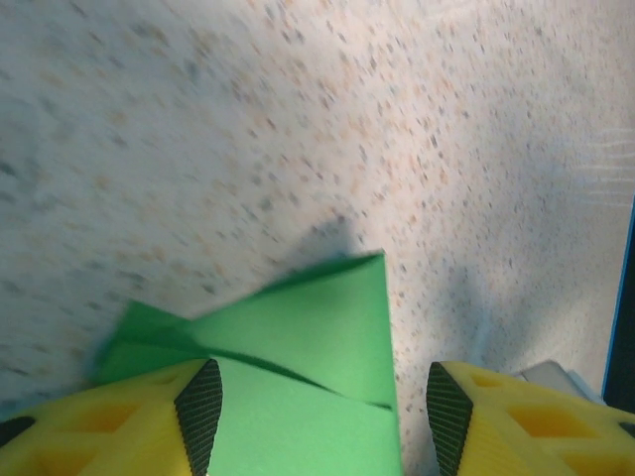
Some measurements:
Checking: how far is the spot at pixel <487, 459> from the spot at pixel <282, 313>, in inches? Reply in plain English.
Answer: Going straight from the spot at pixel <487, 459> to the spot at pixel <282, 313> covers 2.5in.
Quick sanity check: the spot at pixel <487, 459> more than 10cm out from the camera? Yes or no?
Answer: no
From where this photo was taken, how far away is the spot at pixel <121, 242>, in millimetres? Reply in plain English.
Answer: In camera coordinates, the spot at pixel <121, 242> has a depth of 79mm.
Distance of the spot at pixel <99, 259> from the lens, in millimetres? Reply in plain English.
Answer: The spot at pixel <99, 259> is at a depth of 77mm.
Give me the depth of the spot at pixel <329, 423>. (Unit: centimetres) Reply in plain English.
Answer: Relative to the camera, the spot at pixel <329, 423> sits at a depth of 13.2cm.
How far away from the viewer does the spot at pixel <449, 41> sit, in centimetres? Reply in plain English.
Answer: The range from the camera to the spot at pixel <449, 41> is 15.2cm.
